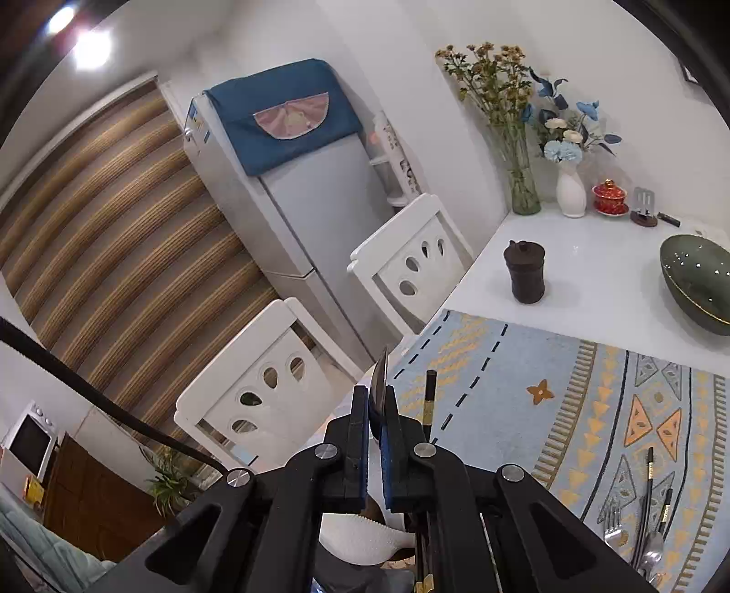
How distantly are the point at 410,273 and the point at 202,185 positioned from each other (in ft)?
4.101

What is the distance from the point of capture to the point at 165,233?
1.107 m

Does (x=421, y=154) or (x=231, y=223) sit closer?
(x=421, y=154)

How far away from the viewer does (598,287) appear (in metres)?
0.403

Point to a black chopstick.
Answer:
(429, 397)

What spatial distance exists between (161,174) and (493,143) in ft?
4.906

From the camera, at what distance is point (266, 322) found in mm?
541

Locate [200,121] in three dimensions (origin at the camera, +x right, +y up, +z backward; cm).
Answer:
(-55.5, 68.0, -63.8)

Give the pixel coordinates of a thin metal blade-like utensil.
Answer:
(379,374)

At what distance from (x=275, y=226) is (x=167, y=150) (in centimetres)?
94.1

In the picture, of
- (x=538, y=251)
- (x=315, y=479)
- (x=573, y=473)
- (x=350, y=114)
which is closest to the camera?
(x=315, y=479)

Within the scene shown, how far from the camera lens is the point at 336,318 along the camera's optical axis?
3.697 ft

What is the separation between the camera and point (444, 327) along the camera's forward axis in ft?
1.715

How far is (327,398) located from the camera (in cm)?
62.1

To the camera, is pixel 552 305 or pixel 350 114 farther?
pixel 350 114

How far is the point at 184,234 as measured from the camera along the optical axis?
117.3 centimetres

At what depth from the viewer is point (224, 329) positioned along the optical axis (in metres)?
1.398

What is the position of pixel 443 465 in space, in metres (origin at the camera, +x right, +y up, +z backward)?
(0.022, -0.040, -0.070)

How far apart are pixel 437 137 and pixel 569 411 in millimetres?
740
